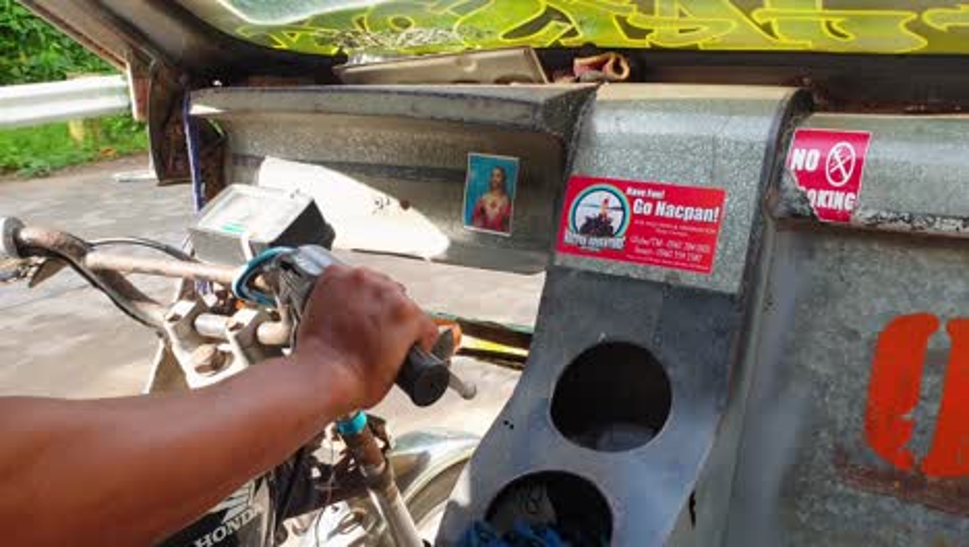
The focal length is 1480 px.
For a 100 millimeters opening, is the photo of a person at (489, 193) narrow enough?
=> yes
What would the photo of a person at (489, 193) measure tip to tip?
=> 74 millimeters
Any idea how wide the black handlebar grip is?
=> 37 millimeters
how far apart the brake lever at (417, 361) and the photo of a person at (489, 193)
=> 445 millimeters
What's the span of the brake lever along its longest direction?
=> 173 millimeters
Give me the depth of the black handlebar grip.
=> 1048 millimeters
Compare the depth of the brake lever and the photo of a person at (489, 193); which is closer to the camera?
=> the brake lever
